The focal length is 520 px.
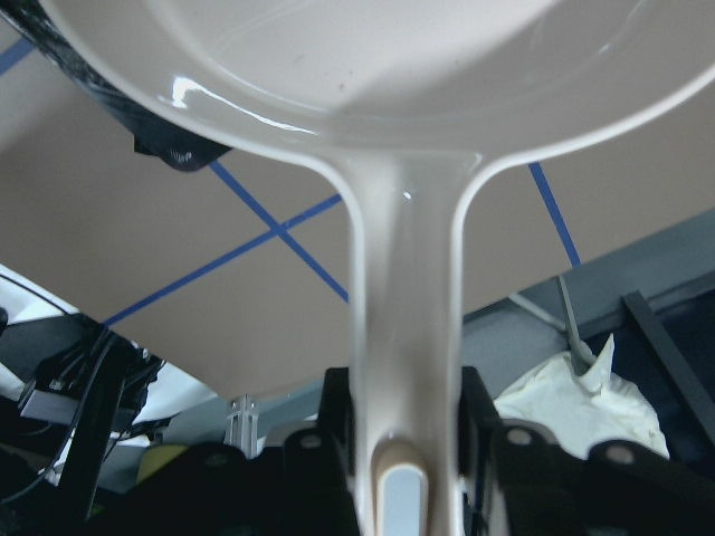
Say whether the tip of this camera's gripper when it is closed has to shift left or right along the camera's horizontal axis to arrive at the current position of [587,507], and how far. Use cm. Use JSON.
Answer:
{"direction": "right", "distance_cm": 2.8}

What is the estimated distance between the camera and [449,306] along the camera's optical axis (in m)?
0.145

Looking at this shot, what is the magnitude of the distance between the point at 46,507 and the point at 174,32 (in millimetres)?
641

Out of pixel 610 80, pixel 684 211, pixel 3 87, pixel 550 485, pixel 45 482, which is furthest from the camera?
pixel 45 482

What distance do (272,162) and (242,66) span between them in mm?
267

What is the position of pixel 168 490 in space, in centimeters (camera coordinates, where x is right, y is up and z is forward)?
(-3.5, -4.0, 9.2)

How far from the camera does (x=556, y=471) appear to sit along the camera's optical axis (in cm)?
9.6

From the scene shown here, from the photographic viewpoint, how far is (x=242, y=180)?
0.462 meters

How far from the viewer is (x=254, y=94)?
18.9cm

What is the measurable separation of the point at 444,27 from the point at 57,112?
338 mm

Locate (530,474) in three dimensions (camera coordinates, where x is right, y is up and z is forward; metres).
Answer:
(0.029, -0.037, 0.092)

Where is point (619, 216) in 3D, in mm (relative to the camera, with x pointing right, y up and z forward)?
(265, 53, 548)

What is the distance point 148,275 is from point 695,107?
0.540 metres

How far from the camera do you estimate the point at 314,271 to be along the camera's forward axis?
0.552m

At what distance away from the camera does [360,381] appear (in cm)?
14.5

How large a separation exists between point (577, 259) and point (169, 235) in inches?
17.06

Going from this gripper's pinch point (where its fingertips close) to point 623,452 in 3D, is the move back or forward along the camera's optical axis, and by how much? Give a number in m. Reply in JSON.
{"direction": "back", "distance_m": 0.057}

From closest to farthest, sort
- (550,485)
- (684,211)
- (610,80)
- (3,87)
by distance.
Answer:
(550,485), (610,80), (3,87), (684,211)

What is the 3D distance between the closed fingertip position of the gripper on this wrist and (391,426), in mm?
18

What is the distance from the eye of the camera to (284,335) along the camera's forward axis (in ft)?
2.039

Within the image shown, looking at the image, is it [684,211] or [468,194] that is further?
[684,211]

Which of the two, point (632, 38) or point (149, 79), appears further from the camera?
point (632, 38)

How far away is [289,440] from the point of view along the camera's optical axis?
0.361 ft

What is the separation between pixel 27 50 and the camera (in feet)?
1.191

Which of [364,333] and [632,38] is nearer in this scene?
[364,333]

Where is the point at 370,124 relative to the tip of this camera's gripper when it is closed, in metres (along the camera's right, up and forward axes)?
(-0.010, 0.091, 0.035)

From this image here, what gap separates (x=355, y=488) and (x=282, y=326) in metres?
0.480
